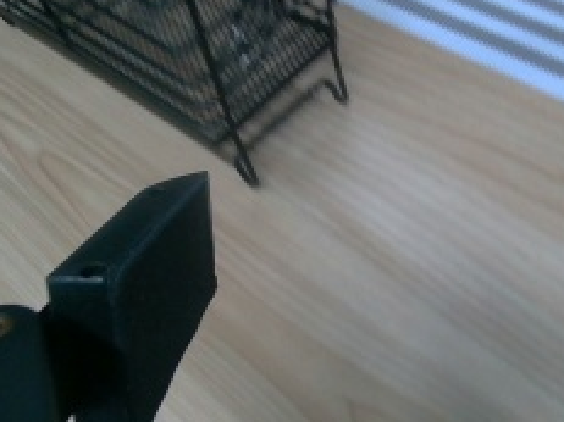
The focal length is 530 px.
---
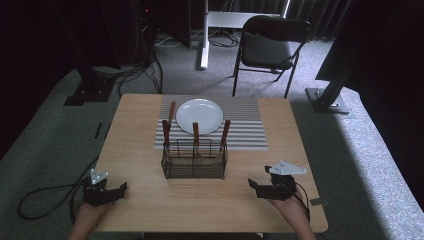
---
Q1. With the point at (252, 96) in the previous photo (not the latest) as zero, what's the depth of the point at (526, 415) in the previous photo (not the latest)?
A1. -8.7 cm

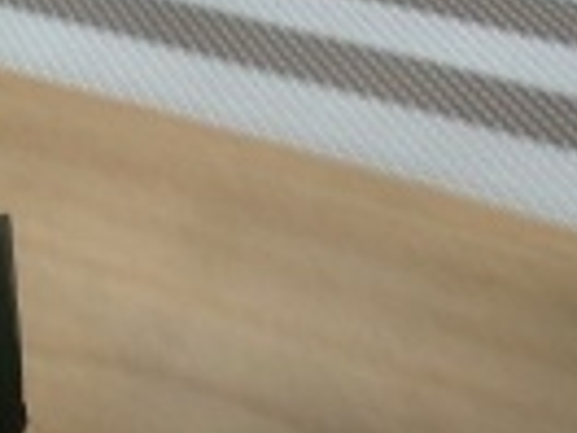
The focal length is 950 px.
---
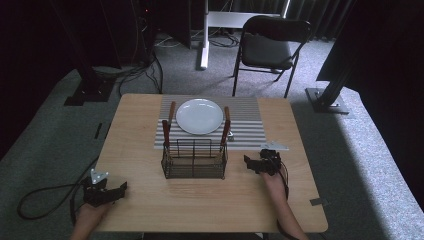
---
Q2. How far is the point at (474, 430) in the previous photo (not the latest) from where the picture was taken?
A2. 13.3 cm

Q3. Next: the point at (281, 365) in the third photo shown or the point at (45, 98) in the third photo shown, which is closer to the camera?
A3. the point at (281, 365) in the third photo shown

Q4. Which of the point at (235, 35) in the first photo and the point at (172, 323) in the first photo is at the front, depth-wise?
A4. the point at (172, 323) in the first photo

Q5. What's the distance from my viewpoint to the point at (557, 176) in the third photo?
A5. 15.4 cm

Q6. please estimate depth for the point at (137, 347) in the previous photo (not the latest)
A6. 14.4 cm

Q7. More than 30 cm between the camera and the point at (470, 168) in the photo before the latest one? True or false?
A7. false

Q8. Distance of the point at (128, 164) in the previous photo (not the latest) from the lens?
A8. 16.3 cm

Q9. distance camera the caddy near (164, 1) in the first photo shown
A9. 31.3 cm

